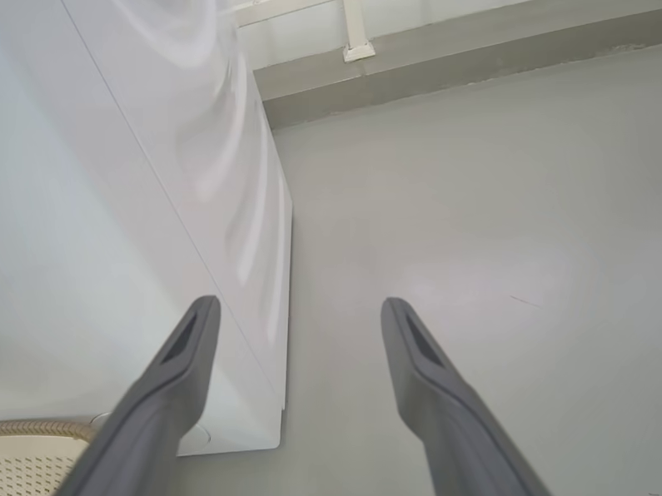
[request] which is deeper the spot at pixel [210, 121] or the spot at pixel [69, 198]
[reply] The spot at pixel [210, 121] is the more distant one.
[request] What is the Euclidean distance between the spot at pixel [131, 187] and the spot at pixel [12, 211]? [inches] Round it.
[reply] About 2 inches, straight-line.
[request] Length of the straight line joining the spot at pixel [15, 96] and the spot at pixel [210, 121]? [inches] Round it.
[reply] 8 inches or so.
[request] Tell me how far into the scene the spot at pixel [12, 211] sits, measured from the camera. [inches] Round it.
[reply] Approximately 7 inches.
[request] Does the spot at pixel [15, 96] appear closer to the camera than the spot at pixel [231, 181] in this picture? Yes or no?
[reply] yes
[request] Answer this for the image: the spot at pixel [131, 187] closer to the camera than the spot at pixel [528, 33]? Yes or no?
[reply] yes
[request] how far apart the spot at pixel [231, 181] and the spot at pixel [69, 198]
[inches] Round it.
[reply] About 8 inches, straight-line.
